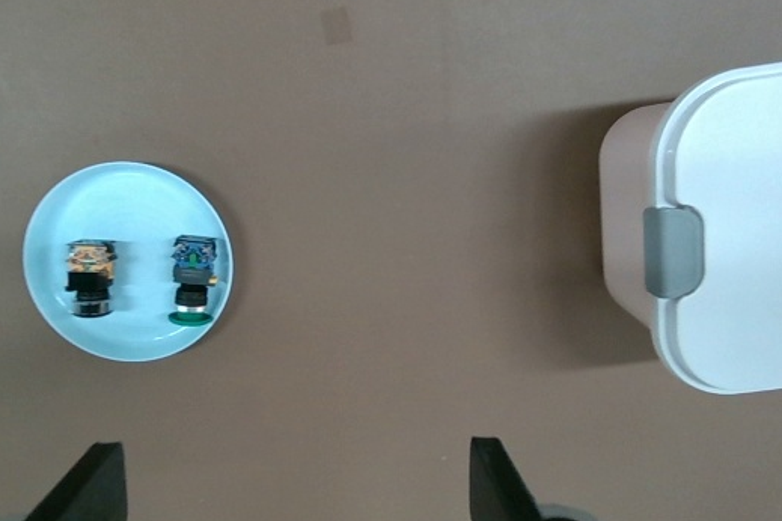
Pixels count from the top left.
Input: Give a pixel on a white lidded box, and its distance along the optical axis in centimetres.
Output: (740,241), 39.8 centimetres
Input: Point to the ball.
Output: not in view
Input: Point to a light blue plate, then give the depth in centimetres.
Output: (130,202), 53.2 centimetres
